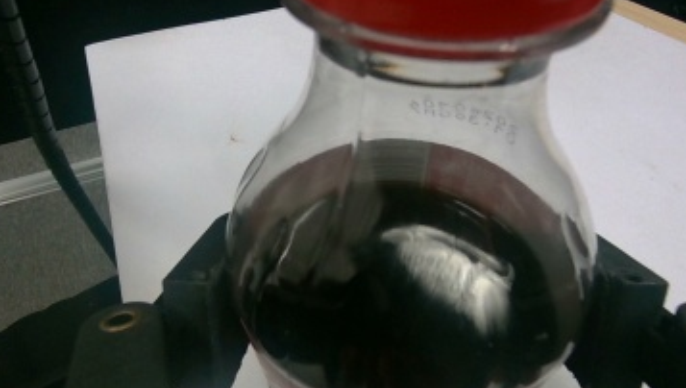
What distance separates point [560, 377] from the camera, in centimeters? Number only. 16.8
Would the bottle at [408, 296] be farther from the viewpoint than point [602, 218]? no
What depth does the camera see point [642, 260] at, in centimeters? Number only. 20.8
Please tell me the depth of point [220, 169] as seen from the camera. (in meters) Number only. 0.270
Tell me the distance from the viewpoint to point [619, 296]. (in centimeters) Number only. 7.1
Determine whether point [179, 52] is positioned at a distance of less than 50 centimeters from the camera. yes
